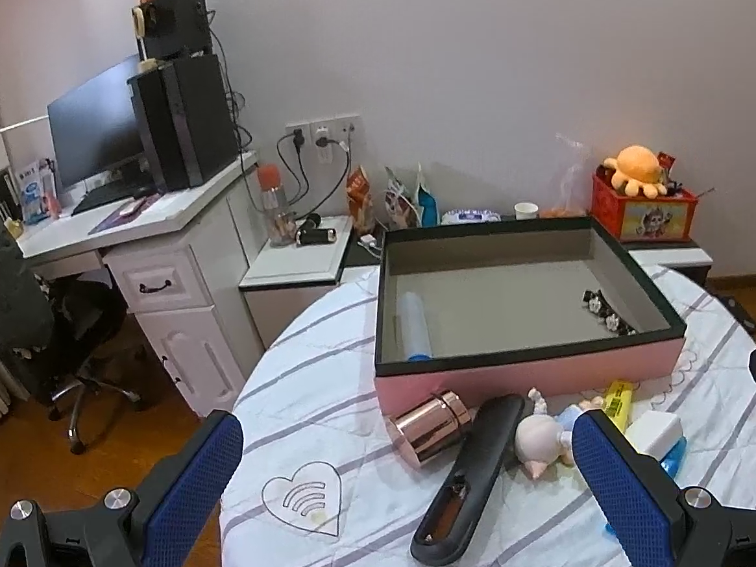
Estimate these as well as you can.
If the black flowered hair clip must end up exactly halfway across the photo, which way does it travel, left or right?
Left
Moving the center of a region of interest from the black flowered hair clip over to the copper jar, is the horizontal move to the left or right?
Left
